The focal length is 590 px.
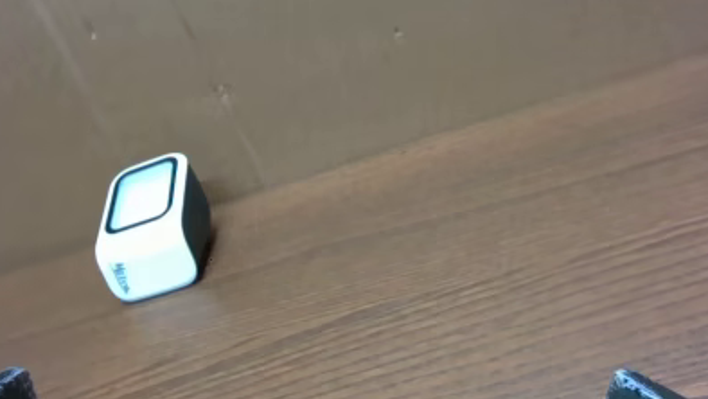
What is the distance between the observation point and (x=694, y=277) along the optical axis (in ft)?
1.10

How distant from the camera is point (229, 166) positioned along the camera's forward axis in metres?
0.65

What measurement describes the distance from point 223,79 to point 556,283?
0.39 meters

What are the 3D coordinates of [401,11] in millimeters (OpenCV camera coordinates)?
(45, -181, 562)

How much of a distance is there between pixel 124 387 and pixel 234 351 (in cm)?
9.0

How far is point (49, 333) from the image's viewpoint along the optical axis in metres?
0.54

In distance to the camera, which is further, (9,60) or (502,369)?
(9,60)

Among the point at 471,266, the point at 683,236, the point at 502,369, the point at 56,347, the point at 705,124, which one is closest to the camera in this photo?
the point at 502,369

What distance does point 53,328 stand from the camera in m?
0.55

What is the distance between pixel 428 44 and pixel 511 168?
0.514ft

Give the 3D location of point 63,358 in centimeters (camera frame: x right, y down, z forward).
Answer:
(-25.3, 13.9, 49.3)

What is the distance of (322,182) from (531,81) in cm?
23.4

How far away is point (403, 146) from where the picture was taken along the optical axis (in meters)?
0.62

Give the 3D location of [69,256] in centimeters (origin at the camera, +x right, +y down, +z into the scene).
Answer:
(-35.0, 6.9, 69.4)

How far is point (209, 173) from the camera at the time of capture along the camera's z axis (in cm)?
65.6

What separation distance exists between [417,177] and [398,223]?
3.01 inches

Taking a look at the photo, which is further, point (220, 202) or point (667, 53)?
point (220, 202)

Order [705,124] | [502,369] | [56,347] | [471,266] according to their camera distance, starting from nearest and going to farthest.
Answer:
[502,369]
[471,266]
[705,124]
[56,347]

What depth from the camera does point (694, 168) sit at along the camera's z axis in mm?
419

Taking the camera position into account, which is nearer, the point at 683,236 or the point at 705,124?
the point at 683,236

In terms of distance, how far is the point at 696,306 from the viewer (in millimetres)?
319

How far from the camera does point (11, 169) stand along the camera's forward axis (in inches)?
26.15

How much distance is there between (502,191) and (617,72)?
0.21 m
